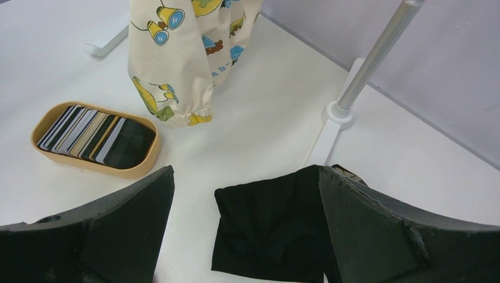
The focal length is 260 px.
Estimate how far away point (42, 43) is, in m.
0.55
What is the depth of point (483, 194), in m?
0.48
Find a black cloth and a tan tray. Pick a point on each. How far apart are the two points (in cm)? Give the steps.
Black cloth: at (273, 243), depth ≈ 36.7 cm
Tan tray: at (131, 173), depth ≈ 39.8 cm
Gap across the image ≈ 24.0 cm
Depth gap = 39.8 - 36.7 = 3.1 cm
Distance = √(gap across the image² + depth gap²) = √(24.0² + 3.1²) = 24.2 cm
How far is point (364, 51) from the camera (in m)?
0.58
